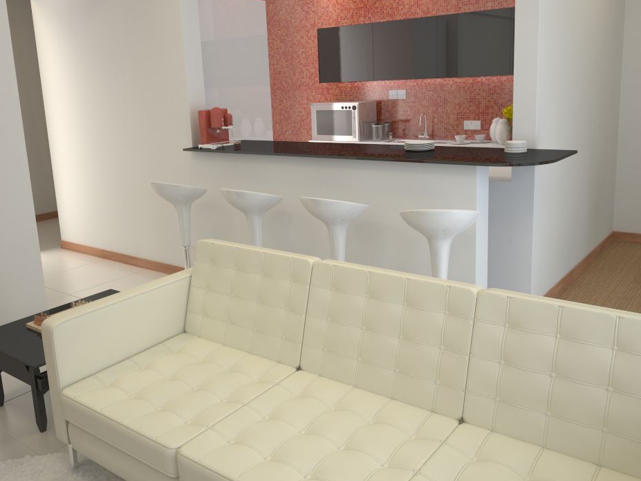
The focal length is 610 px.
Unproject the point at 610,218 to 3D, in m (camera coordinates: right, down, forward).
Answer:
(2.89, -0.22, 6.14)

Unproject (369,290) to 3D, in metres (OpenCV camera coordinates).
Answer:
(0.21, 0.21, 2.62)

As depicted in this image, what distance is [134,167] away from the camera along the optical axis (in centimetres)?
574

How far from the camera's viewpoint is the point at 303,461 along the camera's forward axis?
2.16m

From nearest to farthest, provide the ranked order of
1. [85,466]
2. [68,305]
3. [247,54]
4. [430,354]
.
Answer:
1. [430,354]
2. [85,466]
3. [68,305]
4. [247,54]

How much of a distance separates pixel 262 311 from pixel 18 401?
1.68 m

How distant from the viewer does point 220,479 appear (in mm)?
2110

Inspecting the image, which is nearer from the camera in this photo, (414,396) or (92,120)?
(414,396)

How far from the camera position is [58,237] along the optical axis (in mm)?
7368

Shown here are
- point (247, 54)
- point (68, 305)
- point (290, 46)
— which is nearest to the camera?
point (68, 305)

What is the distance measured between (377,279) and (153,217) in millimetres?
3656

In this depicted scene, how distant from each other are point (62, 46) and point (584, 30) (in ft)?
15.9

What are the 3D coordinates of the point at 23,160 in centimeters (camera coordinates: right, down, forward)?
(-227, -61, 460)

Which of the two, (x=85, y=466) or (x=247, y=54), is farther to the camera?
(x=247, y=54)

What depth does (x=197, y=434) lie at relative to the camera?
235 cm

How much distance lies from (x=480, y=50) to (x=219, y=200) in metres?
3.21

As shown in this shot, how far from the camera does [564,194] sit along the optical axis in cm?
475

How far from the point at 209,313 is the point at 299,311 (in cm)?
58

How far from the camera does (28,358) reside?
10.1 ft

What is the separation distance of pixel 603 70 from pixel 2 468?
5.28 metres

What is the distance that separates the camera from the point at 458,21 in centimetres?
635

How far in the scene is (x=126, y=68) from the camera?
5489mm

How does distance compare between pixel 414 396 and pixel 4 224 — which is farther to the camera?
pixel 4 224
